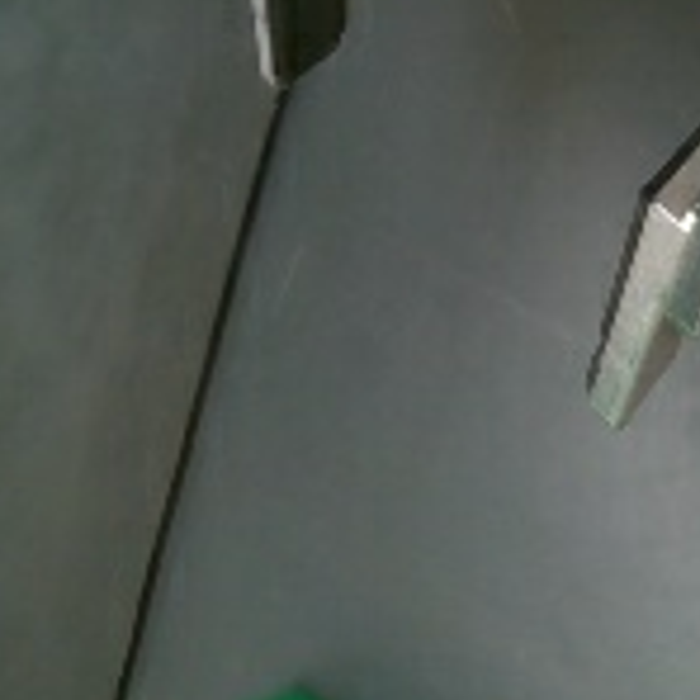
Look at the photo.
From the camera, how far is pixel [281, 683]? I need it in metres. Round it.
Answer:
0.31 m.
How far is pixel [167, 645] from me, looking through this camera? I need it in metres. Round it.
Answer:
0.35 m.
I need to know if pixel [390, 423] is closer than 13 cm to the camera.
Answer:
No.
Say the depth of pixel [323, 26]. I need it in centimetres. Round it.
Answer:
17 cm.
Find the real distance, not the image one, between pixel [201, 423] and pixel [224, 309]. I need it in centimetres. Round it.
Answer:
4 cm.
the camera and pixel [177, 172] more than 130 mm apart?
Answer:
Yes.
